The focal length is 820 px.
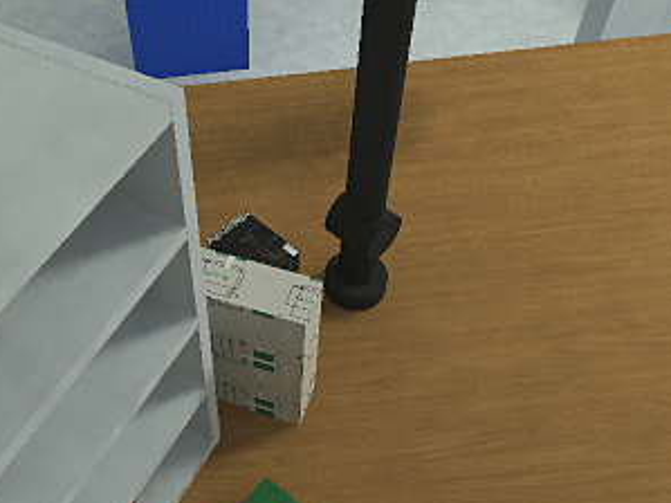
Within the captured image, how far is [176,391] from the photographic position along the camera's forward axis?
0.86 m

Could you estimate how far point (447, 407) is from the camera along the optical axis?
3.434ft

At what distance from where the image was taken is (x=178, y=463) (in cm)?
95.3

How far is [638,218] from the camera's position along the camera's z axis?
1.26 metres

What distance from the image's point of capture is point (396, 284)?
3.810 ft

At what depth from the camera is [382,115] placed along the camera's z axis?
0.88 m
